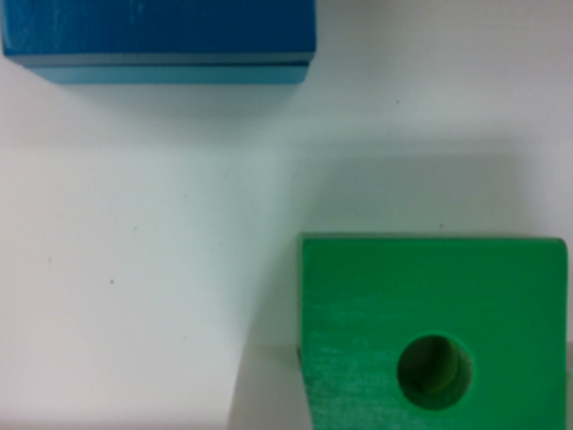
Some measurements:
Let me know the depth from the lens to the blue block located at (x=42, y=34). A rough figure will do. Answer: 12 cm
